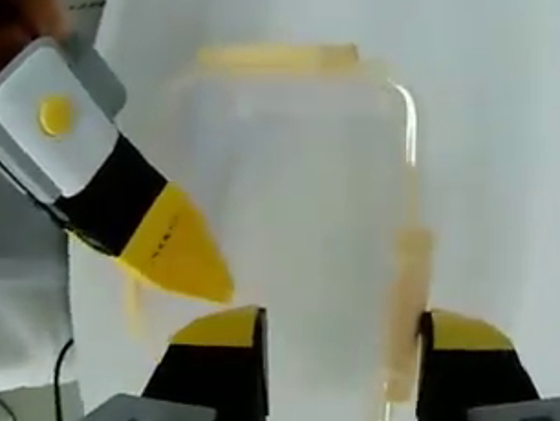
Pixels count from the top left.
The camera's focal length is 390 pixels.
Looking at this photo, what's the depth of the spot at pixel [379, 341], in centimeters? Maybe 19 centimeters.
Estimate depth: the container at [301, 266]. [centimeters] About 21 centimeters from the camera.
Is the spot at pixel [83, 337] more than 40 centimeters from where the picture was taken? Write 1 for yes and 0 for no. 0
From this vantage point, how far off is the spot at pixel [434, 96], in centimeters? Its depth is about 18 centimeters.
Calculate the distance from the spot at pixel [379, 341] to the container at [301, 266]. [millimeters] It comes to 58 millimeters.
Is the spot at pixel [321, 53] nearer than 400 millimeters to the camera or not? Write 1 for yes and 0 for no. 1
